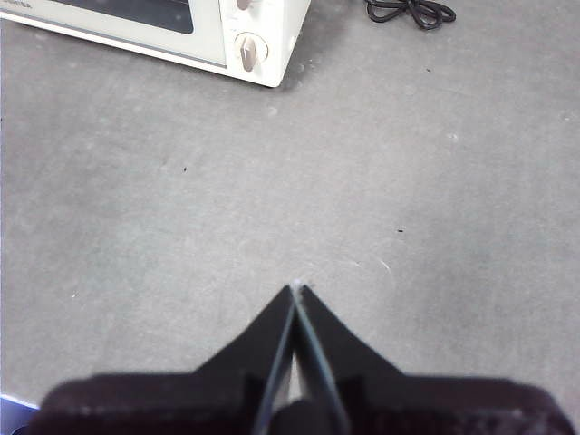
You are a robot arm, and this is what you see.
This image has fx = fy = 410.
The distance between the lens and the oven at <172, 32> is 44.8 cm.
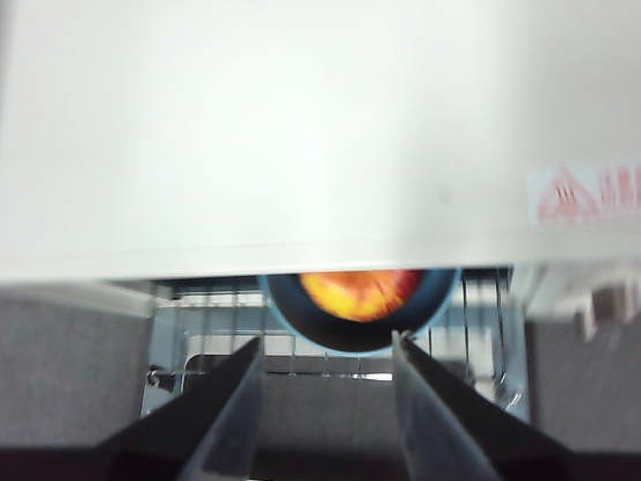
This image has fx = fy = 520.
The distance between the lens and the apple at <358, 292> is 28.6 cm.
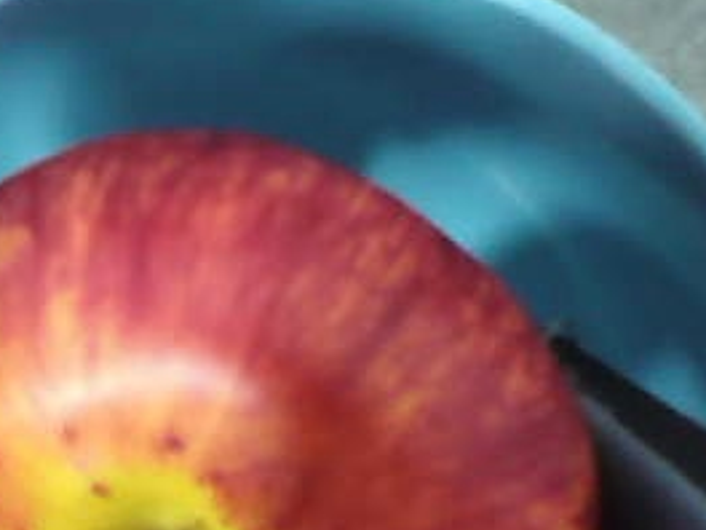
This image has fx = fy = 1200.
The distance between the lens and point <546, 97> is 13.8 cm.
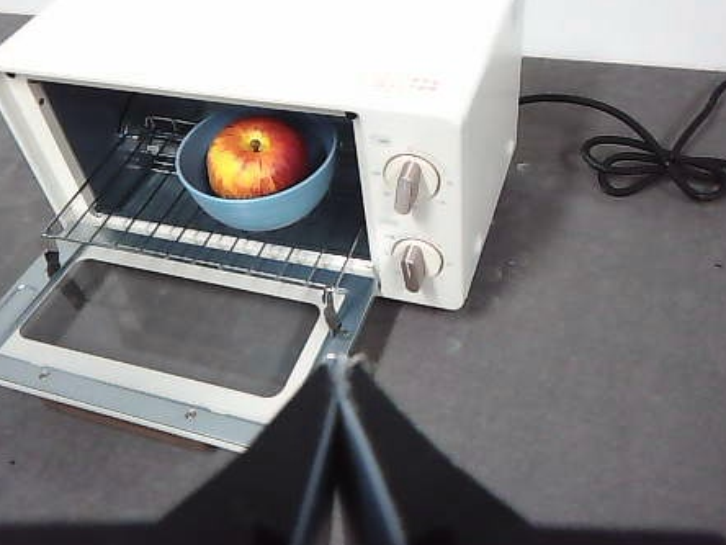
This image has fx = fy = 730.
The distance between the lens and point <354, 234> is 58.0 cm.
